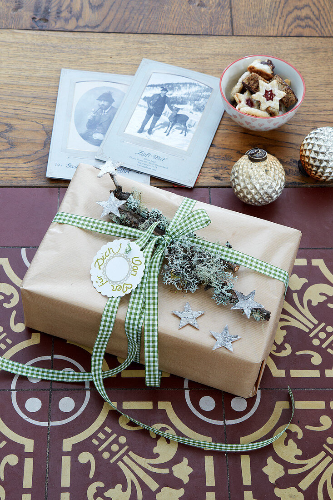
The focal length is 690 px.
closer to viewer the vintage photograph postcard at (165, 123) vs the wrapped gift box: The wrapped gift box.
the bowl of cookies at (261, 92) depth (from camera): 93 cm.
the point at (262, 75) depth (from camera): 95 cm.
